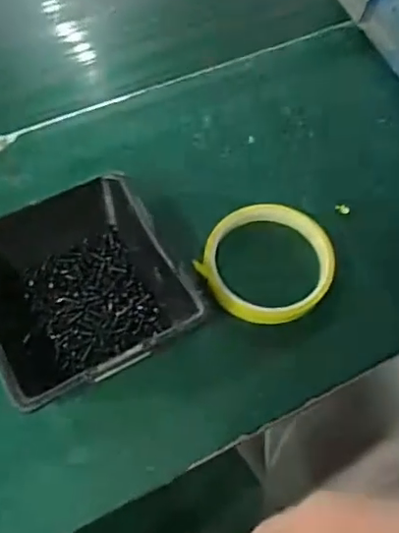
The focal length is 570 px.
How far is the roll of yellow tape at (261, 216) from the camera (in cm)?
39.7
